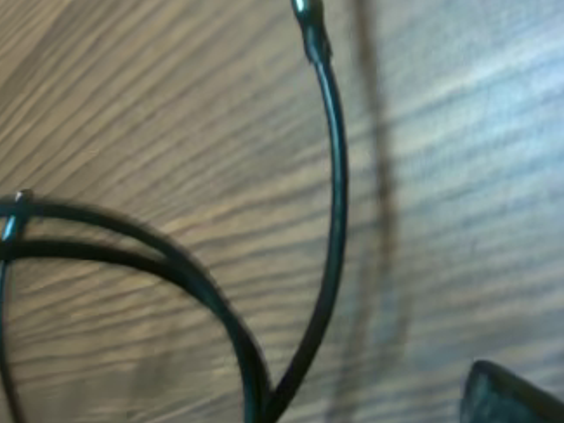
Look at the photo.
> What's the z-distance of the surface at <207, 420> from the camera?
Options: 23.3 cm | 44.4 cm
23.3 cm
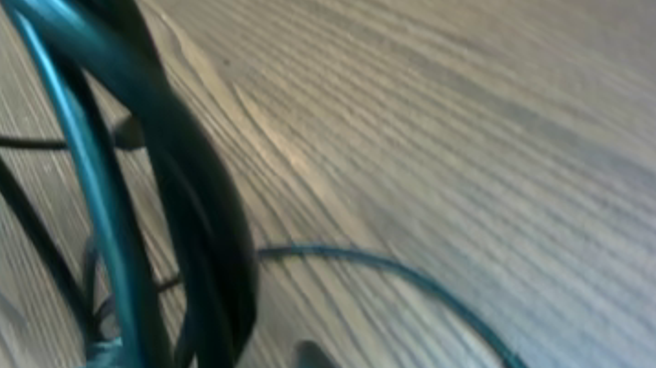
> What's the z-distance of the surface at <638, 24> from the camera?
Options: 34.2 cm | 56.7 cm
34.2 cm
